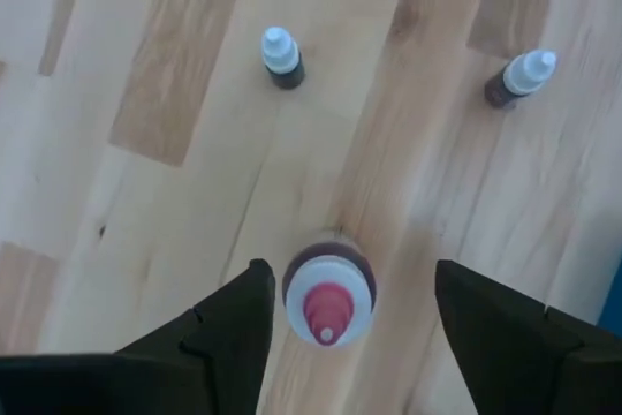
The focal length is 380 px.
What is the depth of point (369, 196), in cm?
21.0
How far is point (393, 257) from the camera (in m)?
0.21
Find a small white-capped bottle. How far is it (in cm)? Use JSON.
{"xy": [520, 80], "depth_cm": 17.3}
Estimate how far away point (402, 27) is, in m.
0.21
